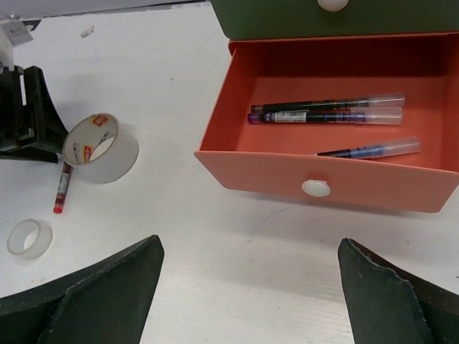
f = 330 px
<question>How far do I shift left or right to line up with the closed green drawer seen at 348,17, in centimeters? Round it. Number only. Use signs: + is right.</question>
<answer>7</answer>
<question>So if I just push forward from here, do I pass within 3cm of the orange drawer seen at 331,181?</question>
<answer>no</answer>
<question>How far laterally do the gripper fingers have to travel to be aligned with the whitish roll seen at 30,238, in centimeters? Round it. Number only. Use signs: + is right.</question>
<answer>-31</answer>
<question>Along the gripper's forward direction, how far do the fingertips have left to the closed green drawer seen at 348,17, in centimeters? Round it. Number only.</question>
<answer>17</answer>
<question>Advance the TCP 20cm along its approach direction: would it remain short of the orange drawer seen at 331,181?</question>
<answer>no</answer>
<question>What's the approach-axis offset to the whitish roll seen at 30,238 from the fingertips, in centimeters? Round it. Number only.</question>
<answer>16</answer>
